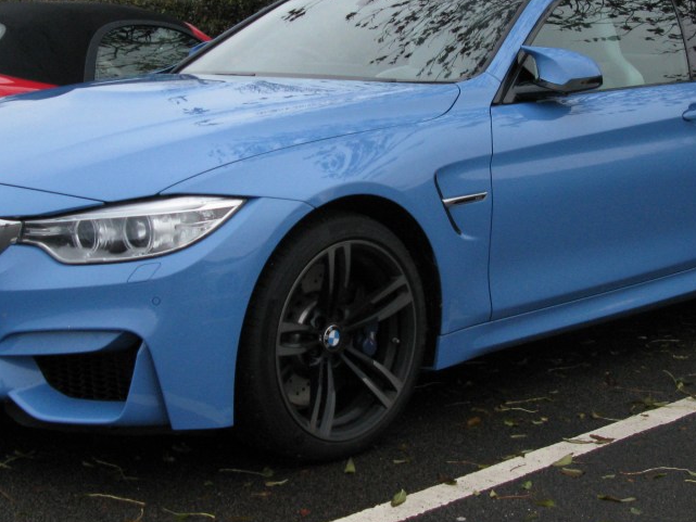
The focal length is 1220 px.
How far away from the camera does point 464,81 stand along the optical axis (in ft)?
13.6

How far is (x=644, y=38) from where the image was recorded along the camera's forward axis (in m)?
4.97

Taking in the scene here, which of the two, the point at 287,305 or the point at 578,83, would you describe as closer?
the point at 287,305

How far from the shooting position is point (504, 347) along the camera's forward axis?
421 cm

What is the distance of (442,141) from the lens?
12.8 ft

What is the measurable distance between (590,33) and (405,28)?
75cm

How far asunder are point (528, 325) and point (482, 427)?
1.30ft

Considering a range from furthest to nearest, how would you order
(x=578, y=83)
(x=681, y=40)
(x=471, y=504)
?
(x=681, y=40), (x=578, y=83), (x=471, y=504)

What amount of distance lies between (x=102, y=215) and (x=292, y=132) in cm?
64

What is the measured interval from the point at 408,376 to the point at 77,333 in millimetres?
1079

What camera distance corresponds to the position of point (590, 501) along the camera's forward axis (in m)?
3.49

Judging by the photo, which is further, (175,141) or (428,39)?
(428,39)

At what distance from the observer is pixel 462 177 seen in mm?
3924

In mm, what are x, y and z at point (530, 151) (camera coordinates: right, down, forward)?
(631, -379, 4168)

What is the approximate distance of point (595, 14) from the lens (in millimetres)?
4805

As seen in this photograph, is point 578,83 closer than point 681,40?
Yes

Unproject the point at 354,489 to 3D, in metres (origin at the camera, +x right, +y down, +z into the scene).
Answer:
(0.02, 0.65, 3.54)

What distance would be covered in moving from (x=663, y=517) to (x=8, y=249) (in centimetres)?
195

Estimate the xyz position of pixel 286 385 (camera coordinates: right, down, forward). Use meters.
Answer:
(-0.18, 0.37, 3.64)

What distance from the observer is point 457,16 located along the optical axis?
180 inches

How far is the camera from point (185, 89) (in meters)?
4.30

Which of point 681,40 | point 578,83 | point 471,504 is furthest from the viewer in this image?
point 681,40

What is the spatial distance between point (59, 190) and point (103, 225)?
0.18 m
